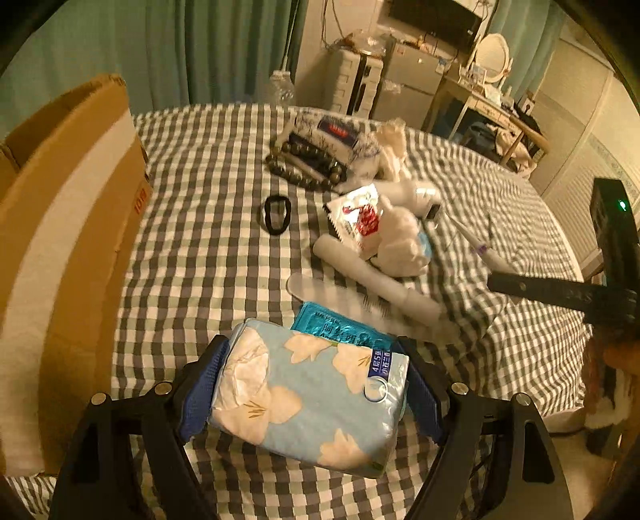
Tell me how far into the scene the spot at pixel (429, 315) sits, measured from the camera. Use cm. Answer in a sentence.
The range from the camera to the spot at pixel (429, 315) is 18.3 centimeters.
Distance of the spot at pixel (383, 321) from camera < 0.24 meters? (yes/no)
yes
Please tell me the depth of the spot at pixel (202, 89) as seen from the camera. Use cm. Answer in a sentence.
The depth of the spot at pixel (202, 89) is 132.3 centimeters.
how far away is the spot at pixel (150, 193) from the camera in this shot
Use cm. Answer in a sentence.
The camera is separated from the spot at pixel (150, 193) by 21.1 centimeters.
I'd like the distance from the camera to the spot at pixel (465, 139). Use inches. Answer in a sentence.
The spot at pixel (465, 139) lies at roughly 49.8 inches from the camera.
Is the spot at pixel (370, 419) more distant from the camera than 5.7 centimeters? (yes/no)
yes
